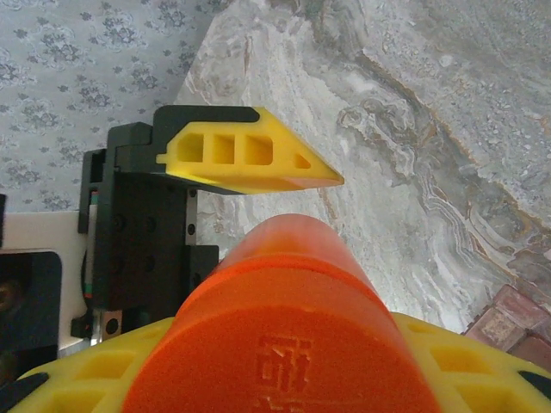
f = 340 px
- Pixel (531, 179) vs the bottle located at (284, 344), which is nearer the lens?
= bottle located at (284, 344)
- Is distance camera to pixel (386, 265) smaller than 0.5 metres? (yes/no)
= yes
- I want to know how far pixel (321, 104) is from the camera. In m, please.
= 0.37
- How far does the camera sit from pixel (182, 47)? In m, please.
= 0.59
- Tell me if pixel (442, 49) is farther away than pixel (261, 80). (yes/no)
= no
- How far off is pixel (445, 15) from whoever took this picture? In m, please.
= 0.29
